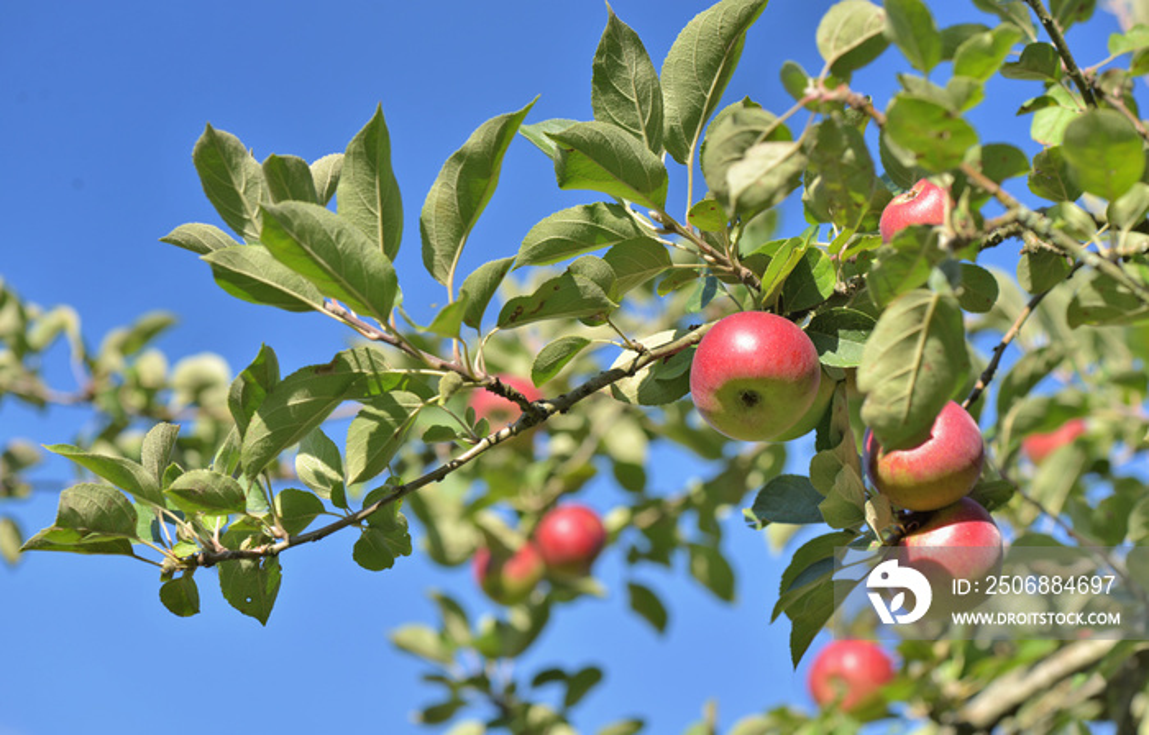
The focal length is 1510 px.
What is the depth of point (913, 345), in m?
0.639
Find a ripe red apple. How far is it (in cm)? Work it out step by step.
Position in the image: (754, 376)
Endpoints: (704, 419), (803, 332)
Size in the image = sqrt((803 - 704)^2 + (419 - 332)^2) = 132 px
Physical size: about 6.4 cm
Depth = focal length * physical size / size in the image = 1510 * 6.4 / 132 = 73.2 cm
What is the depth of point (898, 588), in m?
0.785
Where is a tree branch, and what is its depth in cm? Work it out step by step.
Position in the image: (466, 458)
Endpoints: (186, 566), (708, 330)
Size in the image = sqrt((708 - 186)^2 + (566 - 330)^2) = 573 px
Physical size: about 28.6 cm
Depth = focal length * physical size / size in the image = 1510 * 28.6 / 573 = 75.4 cm
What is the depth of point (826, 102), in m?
0.645
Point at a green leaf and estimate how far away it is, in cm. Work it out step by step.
Position in the image: (463, 192)
Endpoints: (427, 271), (532, 102)
Size in the image = sqrt((532 - 427)^2 + (271 - 102)^2) = 199 px
Physical size: about 9.8 cm
Depth = focal length * physical size / size in the image = 1510 * 9.8 / 199 = 74.4 cm
